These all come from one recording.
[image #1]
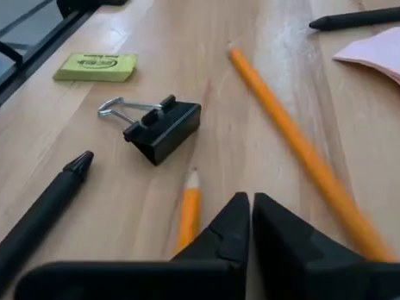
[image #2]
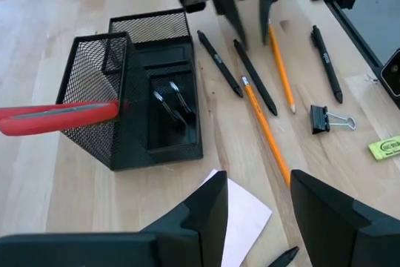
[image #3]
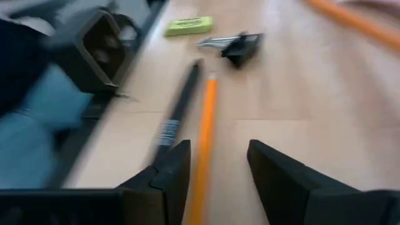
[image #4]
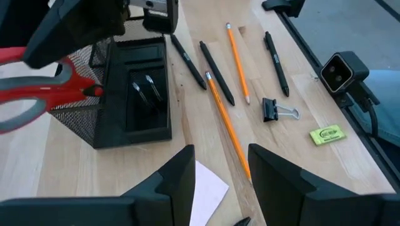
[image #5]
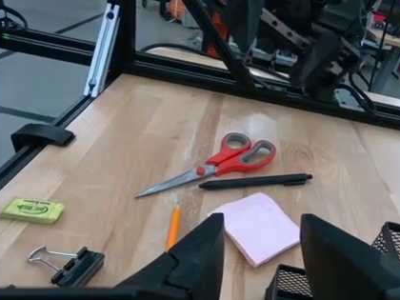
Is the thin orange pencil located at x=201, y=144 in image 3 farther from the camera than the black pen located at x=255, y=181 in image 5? no
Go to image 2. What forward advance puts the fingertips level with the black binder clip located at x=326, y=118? approx. 172 millimeters
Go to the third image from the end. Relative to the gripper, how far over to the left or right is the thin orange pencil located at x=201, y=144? left: 10 millimeters
